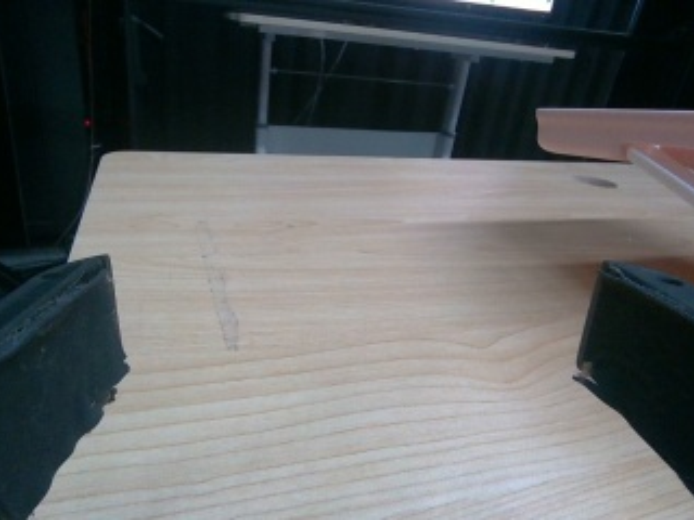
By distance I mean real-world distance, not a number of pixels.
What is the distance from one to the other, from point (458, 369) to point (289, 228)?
18.5 cm

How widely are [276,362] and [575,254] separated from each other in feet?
0.921

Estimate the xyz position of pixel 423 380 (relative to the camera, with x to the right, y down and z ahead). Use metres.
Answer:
(0.038, 0.060, 0.240)

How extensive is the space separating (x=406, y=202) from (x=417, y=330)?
21.2cm

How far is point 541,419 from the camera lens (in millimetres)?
227

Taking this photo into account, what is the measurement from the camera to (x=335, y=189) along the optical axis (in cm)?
47.0

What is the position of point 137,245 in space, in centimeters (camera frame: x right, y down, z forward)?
(-14.8, -1.0, 32.1)

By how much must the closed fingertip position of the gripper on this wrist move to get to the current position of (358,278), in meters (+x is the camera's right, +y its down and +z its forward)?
(0.008, 0.005, 0.208)

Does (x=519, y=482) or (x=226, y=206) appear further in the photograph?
(x=226, y=206)

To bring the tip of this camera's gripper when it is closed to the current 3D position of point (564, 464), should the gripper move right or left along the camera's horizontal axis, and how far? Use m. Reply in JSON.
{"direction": "right", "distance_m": 0.091}

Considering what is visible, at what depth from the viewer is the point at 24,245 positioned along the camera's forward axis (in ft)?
4.079

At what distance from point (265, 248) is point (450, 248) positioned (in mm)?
146

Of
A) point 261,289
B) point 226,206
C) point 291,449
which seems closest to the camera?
point 291,449

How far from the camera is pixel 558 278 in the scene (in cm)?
35.8

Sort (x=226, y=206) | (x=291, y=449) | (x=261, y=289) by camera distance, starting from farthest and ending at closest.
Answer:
(x=226, y=206), (x=261, y=289), (x=291, y=449)

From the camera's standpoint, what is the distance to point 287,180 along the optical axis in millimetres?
480

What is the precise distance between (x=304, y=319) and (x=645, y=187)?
0.528m

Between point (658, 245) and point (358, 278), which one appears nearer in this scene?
point (358, 278)

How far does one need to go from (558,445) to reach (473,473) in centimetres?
4.6

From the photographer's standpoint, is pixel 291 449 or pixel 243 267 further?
pixel 243 267

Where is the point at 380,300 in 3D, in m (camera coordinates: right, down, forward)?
(0.020, 0.025, 0.301)

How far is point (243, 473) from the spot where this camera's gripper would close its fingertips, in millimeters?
106

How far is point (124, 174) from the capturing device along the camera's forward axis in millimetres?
442

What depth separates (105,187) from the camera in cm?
40.7

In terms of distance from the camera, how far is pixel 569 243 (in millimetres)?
419

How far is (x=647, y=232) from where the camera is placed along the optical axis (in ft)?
1.509

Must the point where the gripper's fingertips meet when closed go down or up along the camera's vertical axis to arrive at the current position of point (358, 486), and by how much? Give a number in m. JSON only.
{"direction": "down", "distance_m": 0.079}
